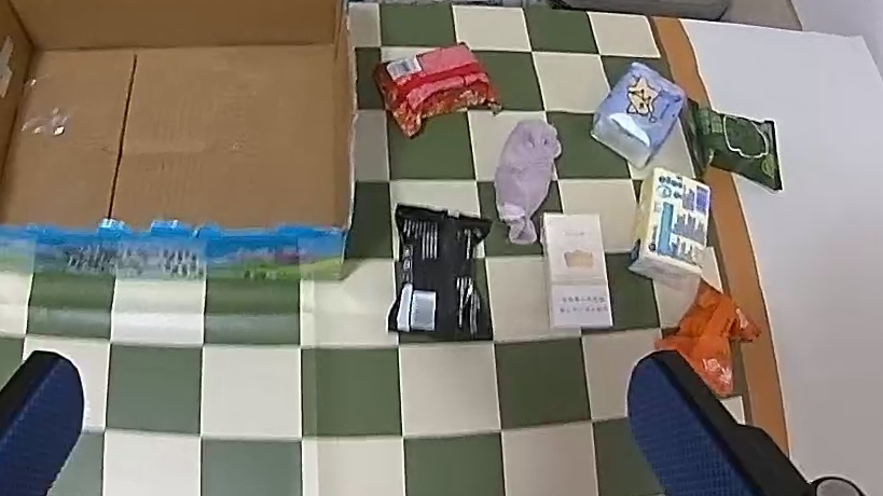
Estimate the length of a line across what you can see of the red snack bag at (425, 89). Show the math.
True size ≈ 9.8 cm
Edge pixels: (385, 103), (483, 70)
Size in pixels = sqrt((483 - 385)^2 + (103 - 70)^2) = 103 px
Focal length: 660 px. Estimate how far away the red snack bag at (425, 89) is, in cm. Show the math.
Distance = focal length * true size / size in pixels = 660 * 9.8 / 103 = 62.8 cm
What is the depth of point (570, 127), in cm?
61.7
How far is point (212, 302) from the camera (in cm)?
51.9
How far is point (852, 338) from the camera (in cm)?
51.9
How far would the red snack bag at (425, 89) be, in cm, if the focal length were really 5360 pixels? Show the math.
Distance = focal length * true size / size in pixels = 5360 * 9.8 / 103 = 510.0 cm
